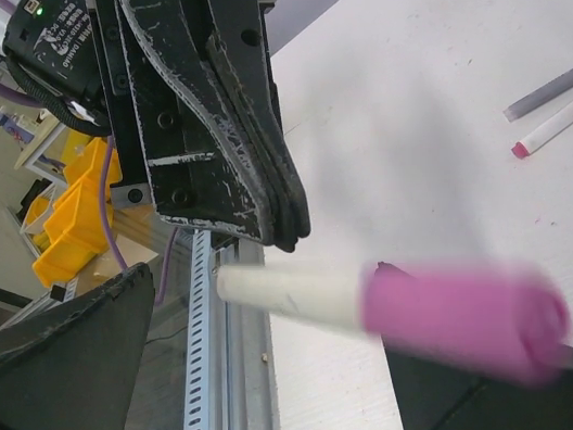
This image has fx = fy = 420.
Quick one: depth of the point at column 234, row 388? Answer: approximately 41.0 cm
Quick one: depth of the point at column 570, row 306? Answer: approximately 26.5 cm
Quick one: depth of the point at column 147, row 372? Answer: approximately 53.3 cm
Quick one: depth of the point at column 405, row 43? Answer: approximately 49.1 cm
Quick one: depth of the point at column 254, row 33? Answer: approximately 15.7 cm
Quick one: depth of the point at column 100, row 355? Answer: approximately 9.9 cm
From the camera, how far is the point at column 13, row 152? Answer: approximately 285.3 cm
